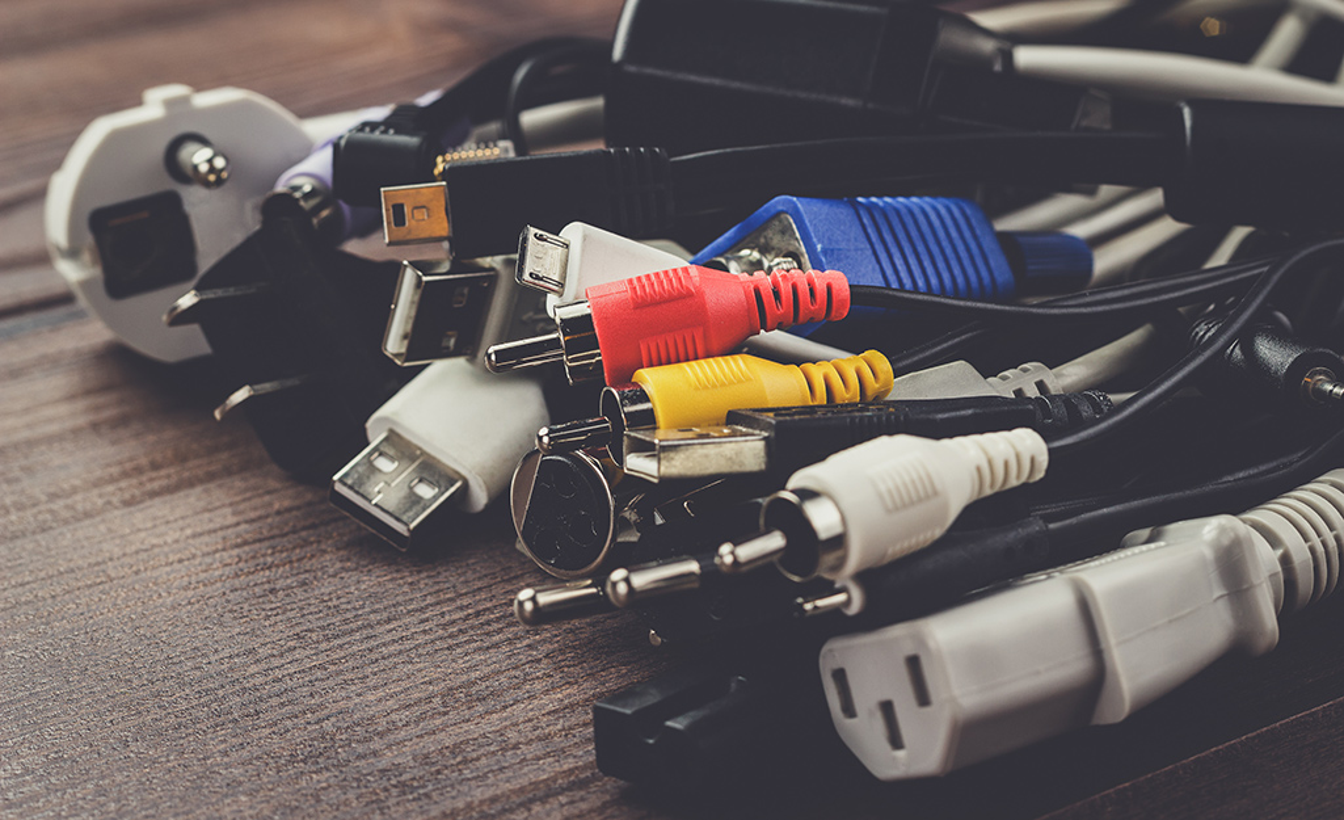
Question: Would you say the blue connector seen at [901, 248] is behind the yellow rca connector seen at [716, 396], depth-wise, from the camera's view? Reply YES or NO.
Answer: YES

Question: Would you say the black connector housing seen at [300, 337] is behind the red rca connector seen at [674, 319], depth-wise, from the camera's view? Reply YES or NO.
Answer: YES

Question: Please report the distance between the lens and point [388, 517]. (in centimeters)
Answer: 22.1 centimeters

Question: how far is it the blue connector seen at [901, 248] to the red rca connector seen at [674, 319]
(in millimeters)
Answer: 46 millimeters

